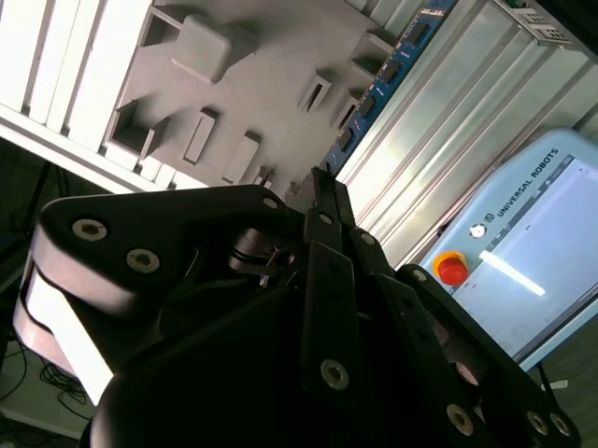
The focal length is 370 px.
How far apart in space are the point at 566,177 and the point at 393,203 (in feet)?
0.541

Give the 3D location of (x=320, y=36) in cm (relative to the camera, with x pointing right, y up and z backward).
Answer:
(2.0, 16.2, -32.2)

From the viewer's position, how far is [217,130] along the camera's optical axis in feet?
1.194

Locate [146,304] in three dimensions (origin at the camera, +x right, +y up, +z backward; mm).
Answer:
(-29, -16, -70)

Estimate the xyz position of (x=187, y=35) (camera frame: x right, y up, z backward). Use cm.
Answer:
(-6.0, 10.1, -19.9)

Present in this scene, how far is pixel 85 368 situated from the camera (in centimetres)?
7.0

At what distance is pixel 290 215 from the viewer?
0.119 m

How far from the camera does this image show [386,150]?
37.6 cm

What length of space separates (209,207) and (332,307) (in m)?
0.042

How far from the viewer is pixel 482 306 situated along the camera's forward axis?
43.9 centimetres

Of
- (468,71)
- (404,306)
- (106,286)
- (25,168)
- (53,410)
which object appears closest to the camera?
(106,286)

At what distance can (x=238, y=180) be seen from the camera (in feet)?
1.245

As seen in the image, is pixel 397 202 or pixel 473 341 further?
pixel 397 202

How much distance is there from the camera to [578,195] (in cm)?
36.5

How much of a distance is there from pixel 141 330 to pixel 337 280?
0.149ft

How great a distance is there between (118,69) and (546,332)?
0.578 meters

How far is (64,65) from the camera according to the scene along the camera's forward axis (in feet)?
1.127

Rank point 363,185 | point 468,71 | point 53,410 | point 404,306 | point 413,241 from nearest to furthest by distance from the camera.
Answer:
point 404,306 < point 468,71 < point 363,185 < point 413,241 < point 53,410

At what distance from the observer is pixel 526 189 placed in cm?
35.7

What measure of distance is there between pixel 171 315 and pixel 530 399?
8.6cm

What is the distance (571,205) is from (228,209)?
0.401 meters

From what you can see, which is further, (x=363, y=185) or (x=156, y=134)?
(x=363, y=185)

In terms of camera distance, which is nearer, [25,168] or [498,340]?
[498,340]
